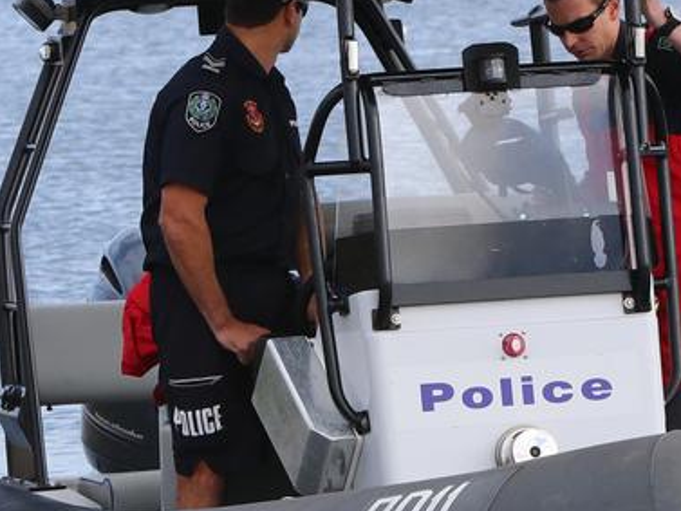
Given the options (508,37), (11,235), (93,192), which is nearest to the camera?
(11,235)

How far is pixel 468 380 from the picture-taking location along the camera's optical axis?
8834mm

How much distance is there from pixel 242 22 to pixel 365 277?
1.97ft

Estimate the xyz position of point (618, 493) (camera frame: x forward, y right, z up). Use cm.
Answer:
(786, 46, -39)

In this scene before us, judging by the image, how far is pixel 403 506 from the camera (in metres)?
8.35

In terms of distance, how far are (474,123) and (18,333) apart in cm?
192

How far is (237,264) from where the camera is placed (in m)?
9.48

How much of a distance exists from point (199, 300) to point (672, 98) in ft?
3.45

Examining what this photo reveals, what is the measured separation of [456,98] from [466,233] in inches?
10.1

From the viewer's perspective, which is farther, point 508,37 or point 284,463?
point 508,37

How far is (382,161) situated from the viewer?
892 cm

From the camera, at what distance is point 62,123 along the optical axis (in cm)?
3817

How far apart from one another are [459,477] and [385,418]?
0.43 meters

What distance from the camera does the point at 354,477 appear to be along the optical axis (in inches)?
356

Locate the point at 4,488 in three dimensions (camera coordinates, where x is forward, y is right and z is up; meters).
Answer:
(10.35, -0.72, -0.50)

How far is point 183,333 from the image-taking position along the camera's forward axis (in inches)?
374

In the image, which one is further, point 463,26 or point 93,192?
point 463,26

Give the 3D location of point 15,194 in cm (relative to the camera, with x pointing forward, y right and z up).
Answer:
(1053, -71, 13)

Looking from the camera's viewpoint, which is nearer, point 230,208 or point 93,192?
point 230,208

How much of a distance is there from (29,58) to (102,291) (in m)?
38.1

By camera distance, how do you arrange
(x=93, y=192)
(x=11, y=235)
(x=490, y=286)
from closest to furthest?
(x=490, y=286)
(x=11, y=235)
(x=93, y=192)

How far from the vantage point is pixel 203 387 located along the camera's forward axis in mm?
9481

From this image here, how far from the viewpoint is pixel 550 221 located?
357 inches
